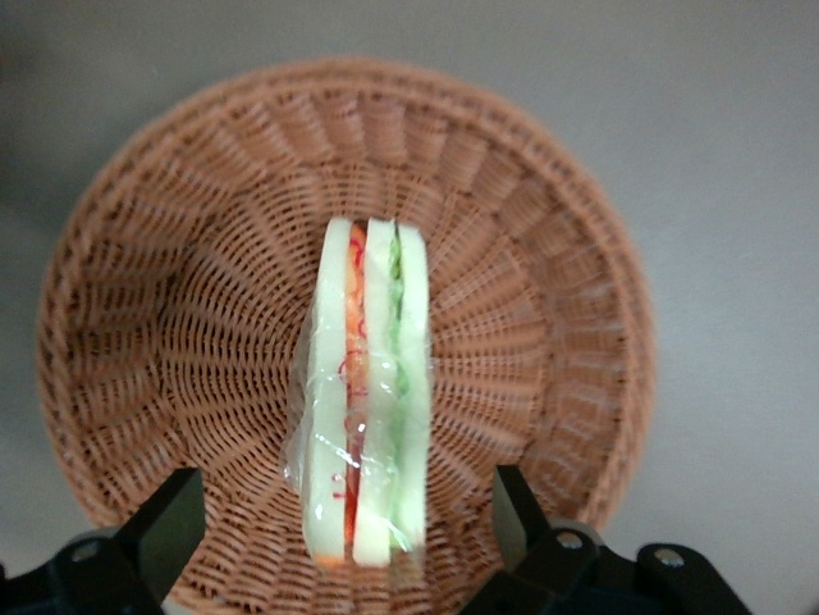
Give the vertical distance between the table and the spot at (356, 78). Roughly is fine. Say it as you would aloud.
Five centimetres

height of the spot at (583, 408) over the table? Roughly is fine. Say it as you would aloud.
Three centimetres

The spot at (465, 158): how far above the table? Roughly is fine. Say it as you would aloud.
Three centimetres

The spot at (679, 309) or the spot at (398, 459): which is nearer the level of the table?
The spot at (679, 309)

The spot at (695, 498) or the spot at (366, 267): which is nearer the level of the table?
The spot at (695, 498)

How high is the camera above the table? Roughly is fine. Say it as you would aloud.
Twenty-eight centimetres

